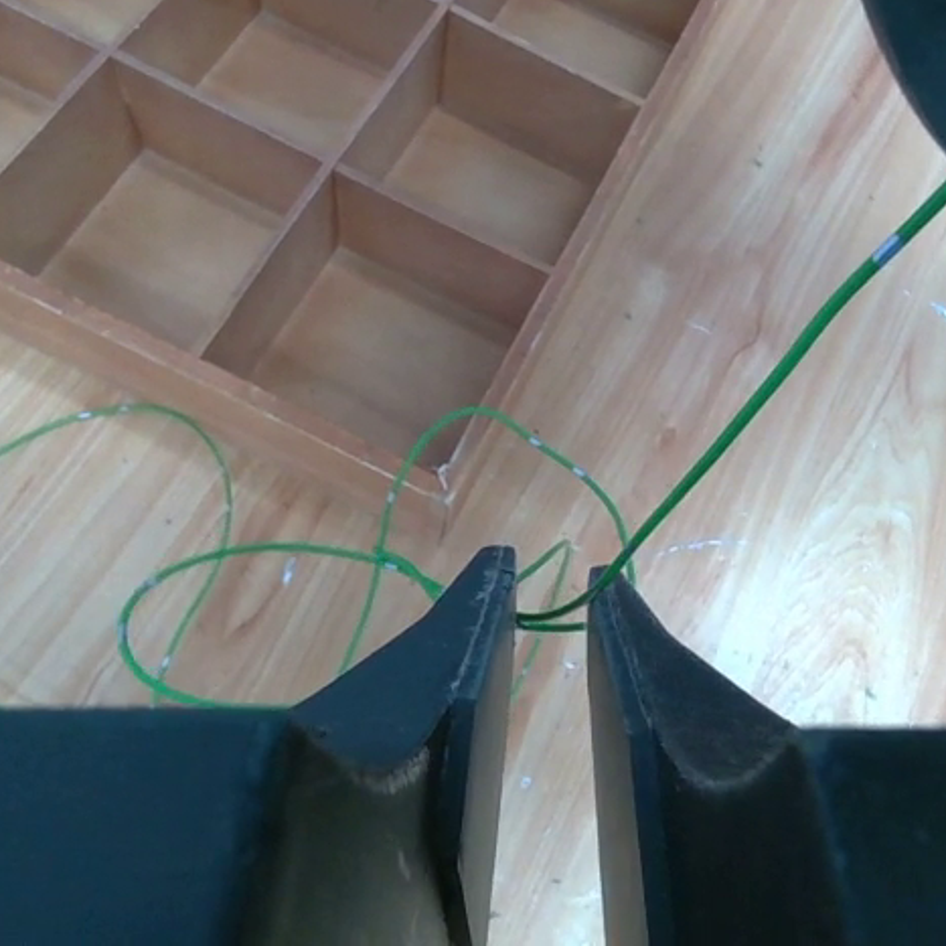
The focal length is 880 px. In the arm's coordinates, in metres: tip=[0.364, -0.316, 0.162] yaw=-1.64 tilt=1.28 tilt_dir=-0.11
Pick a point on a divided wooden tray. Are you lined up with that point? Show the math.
Divided wooden tray: at (86, 325)
Where the gripper would land if lowered straight down: (489, 704)
Error right in the image ≈ -0.128 m
Error up in the image ≈ 0.095 m
Image right, in the arm's axes = (cos(yaw), sin(yaw)) = (cos(-1.64), sin(-1.64)) = (-0.069, -0.998)
Image up, in the arm's axes = (-sin(yaw), cos(yaw)) = (0.998, -0.069)
Move = error right * image right + error up * image up = -0.128 * (-0.069, -0.998) + 0.095 * (0.998, -0.069) = (0.104, 0.121) m
Target = tip + move = (0.364, -0.316) + (0.104, 0.121) = (0.468, -0.195) m
Distance to move = sqrt(0.104^2 + 0.121^2) = 0.160 m
Lined up (within 0.02 m)? 0.160 >= 0.02, so no
